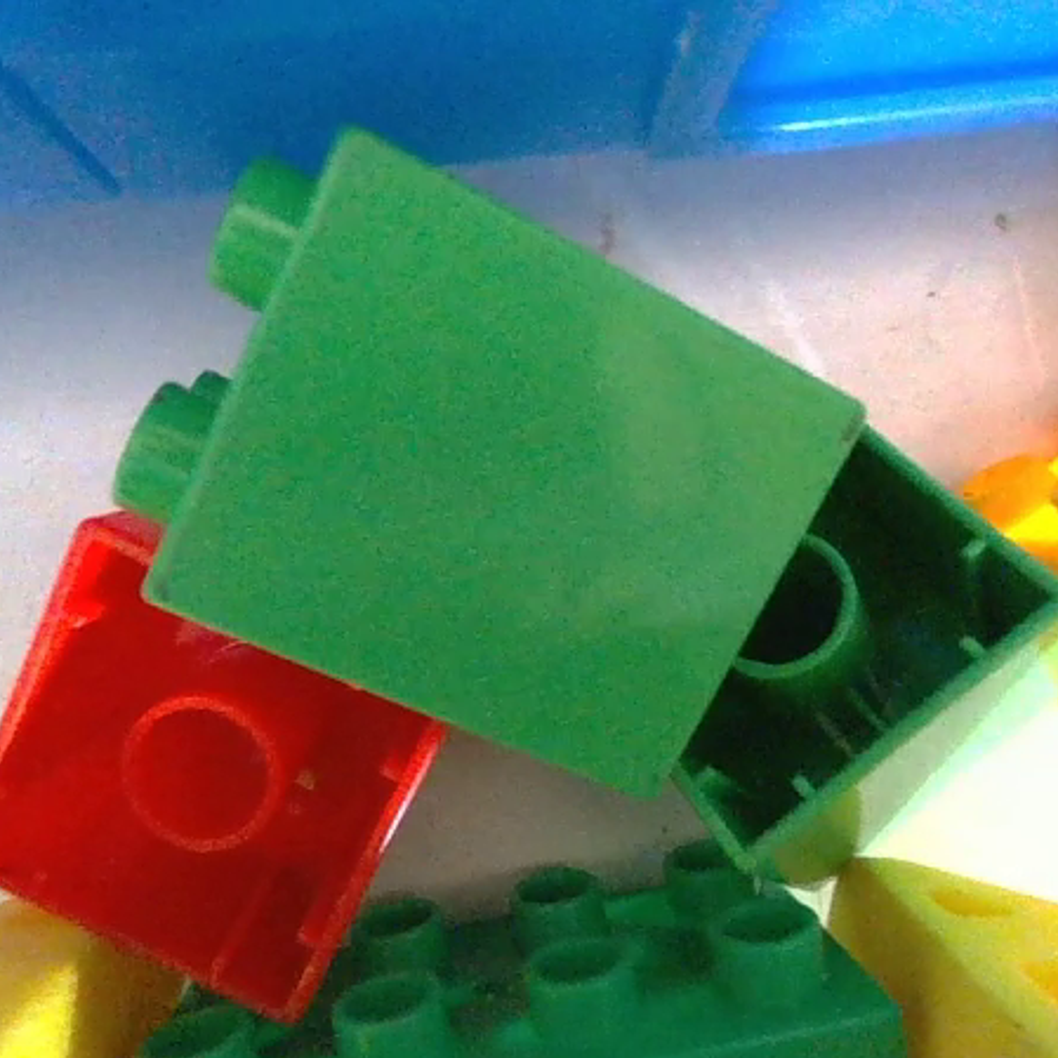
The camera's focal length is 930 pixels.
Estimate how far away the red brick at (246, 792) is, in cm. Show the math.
Actual span ~ 3.2 cm
Edge pixels: (16, 677), (381, 859)
Apparent span = sqrt((381 - 16)**2 + (859 - 677)**2) = 408 px
Depth = focal length * actual span / apparent span = 930 * 3.2 / 408 = 7.3 cm
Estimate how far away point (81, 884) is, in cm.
7.5
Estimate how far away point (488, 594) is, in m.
0.07
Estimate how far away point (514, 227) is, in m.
0.06
